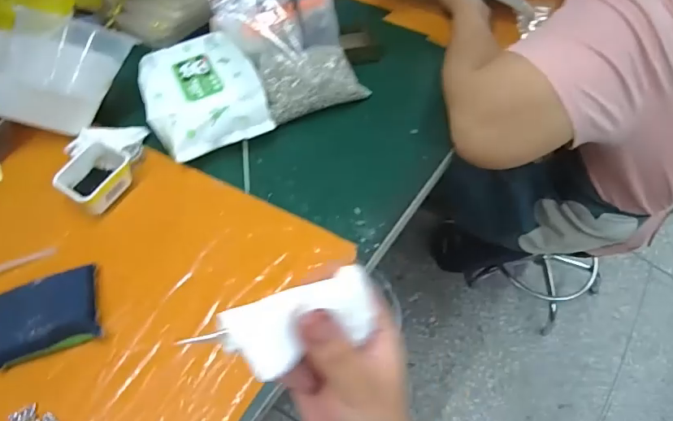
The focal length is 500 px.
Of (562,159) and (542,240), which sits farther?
(542,240)

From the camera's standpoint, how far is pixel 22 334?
36.7cm

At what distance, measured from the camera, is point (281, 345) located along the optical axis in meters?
0.206

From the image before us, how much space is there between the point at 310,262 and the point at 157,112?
9.82 inches

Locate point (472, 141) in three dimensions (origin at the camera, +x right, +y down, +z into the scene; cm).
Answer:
(14.5, -7.7, 52.3)

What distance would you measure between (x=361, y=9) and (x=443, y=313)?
80.4 centimetres

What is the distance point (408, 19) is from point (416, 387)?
2.686ft

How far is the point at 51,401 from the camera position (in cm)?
35.9

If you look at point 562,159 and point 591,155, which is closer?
point 591,155

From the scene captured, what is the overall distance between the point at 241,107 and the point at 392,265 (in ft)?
2.802

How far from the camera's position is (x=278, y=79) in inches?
21.03

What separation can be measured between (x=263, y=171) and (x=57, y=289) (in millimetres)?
240

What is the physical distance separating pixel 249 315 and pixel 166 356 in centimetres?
21.6

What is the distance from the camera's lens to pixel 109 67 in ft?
1.816

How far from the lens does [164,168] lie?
1.709 feet

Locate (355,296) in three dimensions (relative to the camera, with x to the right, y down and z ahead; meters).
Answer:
(0.009, 0.039, 0.226)

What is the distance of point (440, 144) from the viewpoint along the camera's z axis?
1.824 ft

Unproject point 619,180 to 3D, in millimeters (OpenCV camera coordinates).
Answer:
(426, -60, 673)

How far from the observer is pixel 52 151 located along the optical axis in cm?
55.2

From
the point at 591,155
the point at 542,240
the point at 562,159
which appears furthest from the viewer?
the point at 542,240

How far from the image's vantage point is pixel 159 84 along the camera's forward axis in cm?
54.6

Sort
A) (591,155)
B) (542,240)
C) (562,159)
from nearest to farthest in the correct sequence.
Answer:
(591,155) < (562,159) < (542,240)
